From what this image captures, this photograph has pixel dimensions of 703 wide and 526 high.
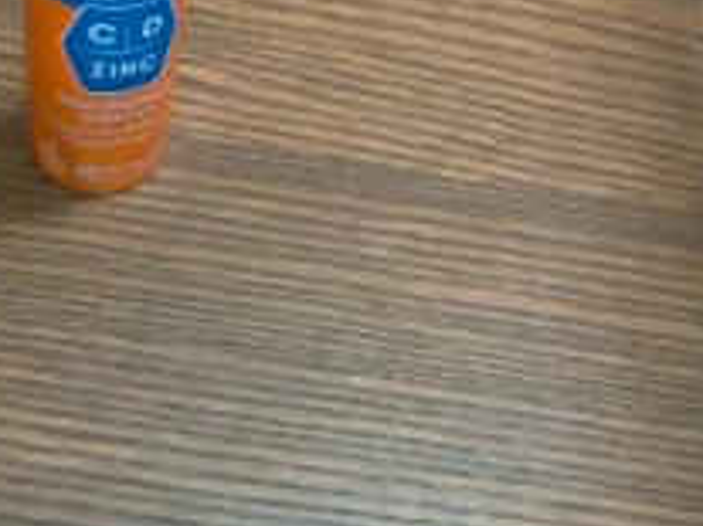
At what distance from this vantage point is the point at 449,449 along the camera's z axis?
0.203 m

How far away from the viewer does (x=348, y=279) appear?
0.715 feet

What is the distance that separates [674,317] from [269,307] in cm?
8.3

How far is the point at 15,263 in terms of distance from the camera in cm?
20.3

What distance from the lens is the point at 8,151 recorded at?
0.709ft

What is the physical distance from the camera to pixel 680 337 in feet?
0.751

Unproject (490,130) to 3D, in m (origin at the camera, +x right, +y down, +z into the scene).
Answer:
(0.029, -0.028, 0.247)

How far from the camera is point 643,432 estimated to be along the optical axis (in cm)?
21.5

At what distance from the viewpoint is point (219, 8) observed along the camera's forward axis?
0.250 m

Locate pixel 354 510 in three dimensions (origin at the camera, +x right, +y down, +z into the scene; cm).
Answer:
(0.0, 4.4, 19.2)

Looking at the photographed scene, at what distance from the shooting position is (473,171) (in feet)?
0.788

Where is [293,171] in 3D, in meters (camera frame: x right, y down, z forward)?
(-0.012, -0.018, 0.230)

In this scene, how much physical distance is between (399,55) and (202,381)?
3.71 inches

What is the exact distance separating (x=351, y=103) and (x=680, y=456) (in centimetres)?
9.9

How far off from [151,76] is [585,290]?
3.85 inches

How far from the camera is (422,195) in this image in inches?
9.20

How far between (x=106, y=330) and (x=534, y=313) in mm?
84
